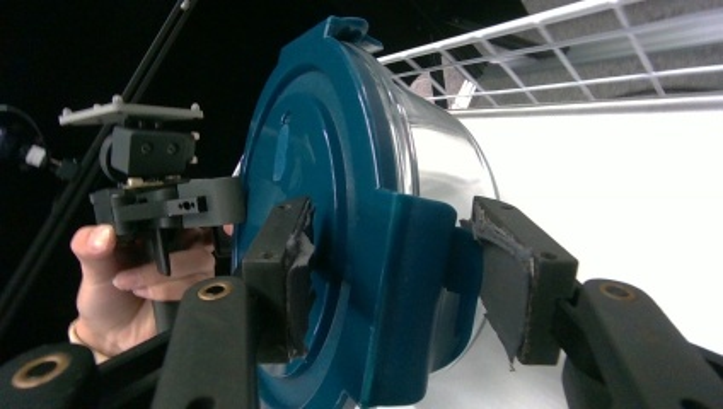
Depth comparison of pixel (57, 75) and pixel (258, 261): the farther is pixel (57, 75).
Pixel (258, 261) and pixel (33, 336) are 1216 mm apart.
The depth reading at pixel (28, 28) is 850 mm.
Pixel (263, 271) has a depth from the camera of 68 mm.
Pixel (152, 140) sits 251 mm from the camera.
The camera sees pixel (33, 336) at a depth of 923 mm.
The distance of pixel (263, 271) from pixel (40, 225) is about 1158 mm.
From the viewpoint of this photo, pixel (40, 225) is 919 mm away.
